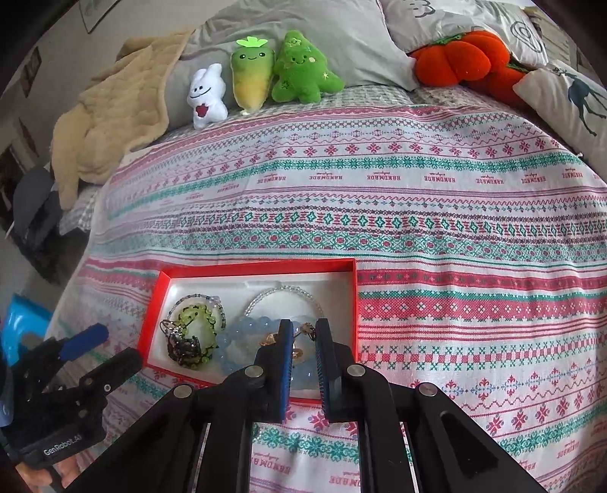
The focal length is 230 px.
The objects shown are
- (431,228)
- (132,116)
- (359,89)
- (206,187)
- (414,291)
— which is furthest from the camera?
(132,116)

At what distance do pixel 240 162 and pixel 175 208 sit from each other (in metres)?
0.123

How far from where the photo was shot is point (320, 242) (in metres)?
0.222

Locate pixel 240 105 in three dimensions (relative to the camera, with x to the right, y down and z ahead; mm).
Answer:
(-157, -395, 459)

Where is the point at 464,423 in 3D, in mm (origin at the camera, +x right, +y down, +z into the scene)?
(50, 48, 47)

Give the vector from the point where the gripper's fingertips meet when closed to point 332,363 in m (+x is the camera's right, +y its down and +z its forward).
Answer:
(0.010, 0.001, -0.044)

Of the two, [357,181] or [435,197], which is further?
[357,181]

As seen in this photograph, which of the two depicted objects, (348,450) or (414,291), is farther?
(414,291)

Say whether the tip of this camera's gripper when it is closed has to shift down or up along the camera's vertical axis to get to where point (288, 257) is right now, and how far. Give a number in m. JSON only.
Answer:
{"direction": "up", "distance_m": 0.045}

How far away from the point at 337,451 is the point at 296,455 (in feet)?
0.102

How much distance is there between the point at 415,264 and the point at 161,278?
235 mm

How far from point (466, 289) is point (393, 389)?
14.2 centimetres

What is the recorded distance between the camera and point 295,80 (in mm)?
395

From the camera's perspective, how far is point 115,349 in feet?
0.691

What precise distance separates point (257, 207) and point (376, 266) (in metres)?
0.154

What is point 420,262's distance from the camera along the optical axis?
0.189m

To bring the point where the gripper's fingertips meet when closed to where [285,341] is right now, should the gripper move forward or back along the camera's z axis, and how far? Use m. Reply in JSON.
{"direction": "back", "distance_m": 0.031}

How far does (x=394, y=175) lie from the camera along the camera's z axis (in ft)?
0.828

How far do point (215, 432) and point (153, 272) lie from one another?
27.3cm

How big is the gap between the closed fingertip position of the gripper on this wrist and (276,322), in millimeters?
35

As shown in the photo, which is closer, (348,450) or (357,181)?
(348,450)

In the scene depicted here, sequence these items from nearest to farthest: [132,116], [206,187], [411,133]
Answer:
[411,133], [206,187], [132,116]

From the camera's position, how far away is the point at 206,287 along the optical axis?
0.190 meters

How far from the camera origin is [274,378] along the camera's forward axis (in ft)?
0.256

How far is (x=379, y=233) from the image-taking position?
22.1 cm

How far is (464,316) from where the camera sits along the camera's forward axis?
0.512ft

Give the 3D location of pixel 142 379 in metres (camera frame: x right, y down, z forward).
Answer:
(-0.180, 0.125, 0.191)
